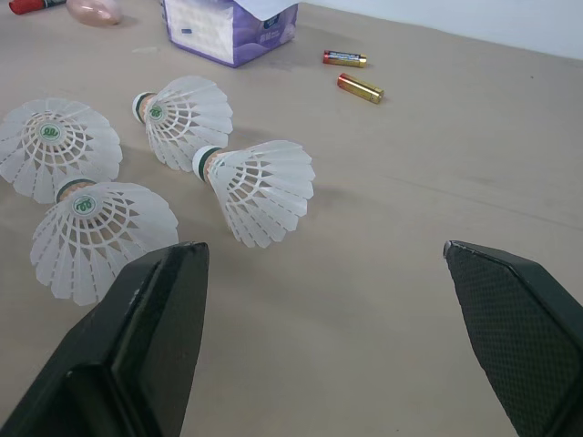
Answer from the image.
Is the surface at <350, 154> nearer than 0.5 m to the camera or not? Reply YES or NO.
YES

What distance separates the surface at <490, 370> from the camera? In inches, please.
approx. 3.1 in

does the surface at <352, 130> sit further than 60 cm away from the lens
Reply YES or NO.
NO

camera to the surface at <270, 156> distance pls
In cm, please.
approx. 21.1 cm

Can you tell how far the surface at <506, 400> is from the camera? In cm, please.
approx. 7.3 cm

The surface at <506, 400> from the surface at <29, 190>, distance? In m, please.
approx. 0.255 m

